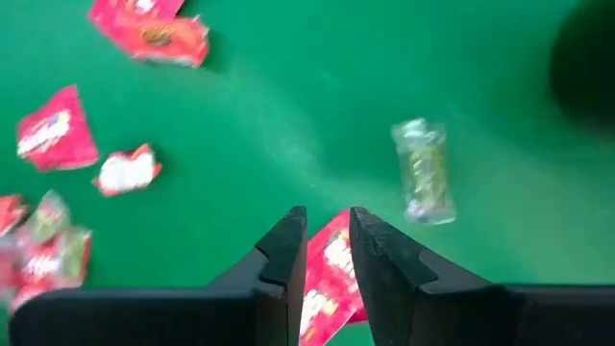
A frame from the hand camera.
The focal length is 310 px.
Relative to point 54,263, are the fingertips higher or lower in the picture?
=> higher
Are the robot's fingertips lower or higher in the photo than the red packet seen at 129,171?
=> lower
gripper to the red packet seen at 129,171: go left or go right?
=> left
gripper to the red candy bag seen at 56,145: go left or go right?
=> left
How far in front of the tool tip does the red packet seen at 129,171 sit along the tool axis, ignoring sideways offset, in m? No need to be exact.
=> 0.15
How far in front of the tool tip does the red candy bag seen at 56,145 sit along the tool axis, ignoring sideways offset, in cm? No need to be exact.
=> 18
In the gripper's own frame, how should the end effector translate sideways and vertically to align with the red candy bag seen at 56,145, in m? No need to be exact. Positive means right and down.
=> [-0.24, 0.02]
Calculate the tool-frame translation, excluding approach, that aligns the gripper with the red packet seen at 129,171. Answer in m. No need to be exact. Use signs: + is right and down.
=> [-0.16, 0.04]
